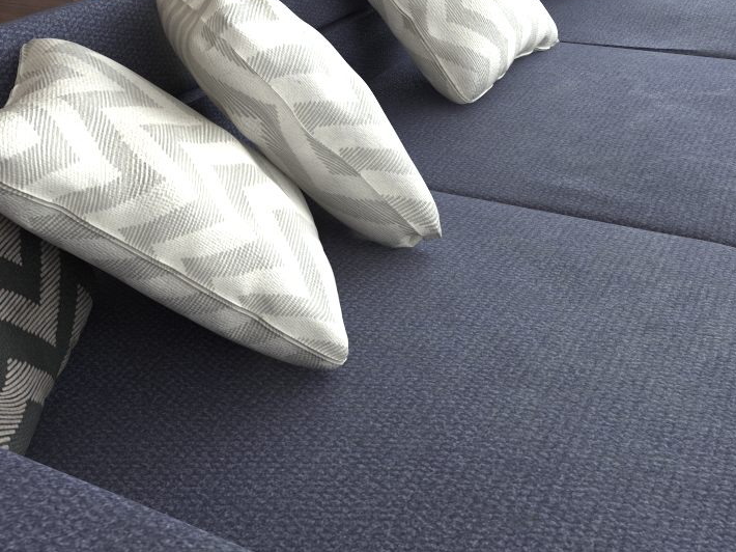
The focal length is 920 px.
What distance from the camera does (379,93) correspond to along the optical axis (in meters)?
1.71

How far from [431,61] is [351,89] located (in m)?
0.52

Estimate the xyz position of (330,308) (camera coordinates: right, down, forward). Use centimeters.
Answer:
(-4, 3, 92)

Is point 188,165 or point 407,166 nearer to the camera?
point 188,165

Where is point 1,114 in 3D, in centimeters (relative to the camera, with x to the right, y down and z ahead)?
(-31, -14, 77)

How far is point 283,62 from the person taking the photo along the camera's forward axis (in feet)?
3.24

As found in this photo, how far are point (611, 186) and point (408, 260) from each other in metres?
0.38

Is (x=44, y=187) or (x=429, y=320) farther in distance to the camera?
(x=429, y=320)

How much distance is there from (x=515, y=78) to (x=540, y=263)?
681 mm

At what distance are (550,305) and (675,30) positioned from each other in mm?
1236

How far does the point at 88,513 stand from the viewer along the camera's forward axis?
52 centimetres

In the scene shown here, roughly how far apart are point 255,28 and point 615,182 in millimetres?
618

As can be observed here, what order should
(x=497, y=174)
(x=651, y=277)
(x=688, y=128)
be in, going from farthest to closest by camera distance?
(x=688, y=128), (x=497, y=174), (x=651, y=277)

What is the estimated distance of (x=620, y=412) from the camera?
34.1 inches

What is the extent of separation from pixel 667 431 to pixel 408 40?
94cm

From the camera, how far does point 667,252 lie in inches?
45.4

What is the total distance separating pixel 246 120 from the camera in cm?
101

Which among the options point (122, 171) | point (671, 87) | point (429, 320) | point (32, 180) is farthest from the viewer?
point (671, 87)

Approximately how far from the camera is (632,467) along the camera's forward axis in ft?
2.63

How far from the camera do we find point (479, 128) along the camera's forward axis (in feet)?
4.97

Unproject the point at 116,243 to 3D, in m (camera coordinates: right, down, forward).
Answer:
(-0.22, -0.03, 0.79)

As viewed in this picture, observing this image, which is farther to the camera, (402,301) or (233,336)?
(402,301)

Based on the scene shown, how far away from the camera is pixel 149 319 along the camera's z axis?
3.39ft
